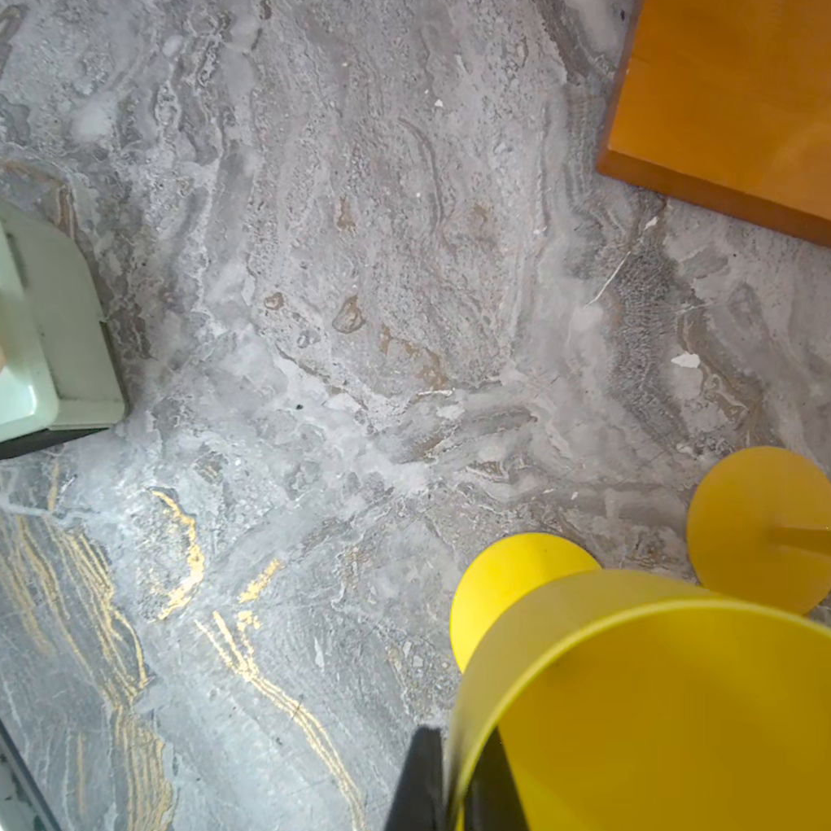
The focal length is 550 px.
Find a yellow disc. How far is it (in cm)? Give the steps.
Location: (521, 562)
Endpoints: (449, 627), (567, 540)
Size in the image = sqrt((567 - 449)**2 + (627 - 540)**2) = 147 px
Actual size ~ 6.3 cm
Depth = focal length * actual size / size in the image = 550 * 6.3 / 147 = 23.6 cm
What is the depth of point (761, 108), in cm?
24.3
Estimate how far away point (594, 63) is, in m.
0.259
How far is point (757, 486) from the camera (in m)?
0.250
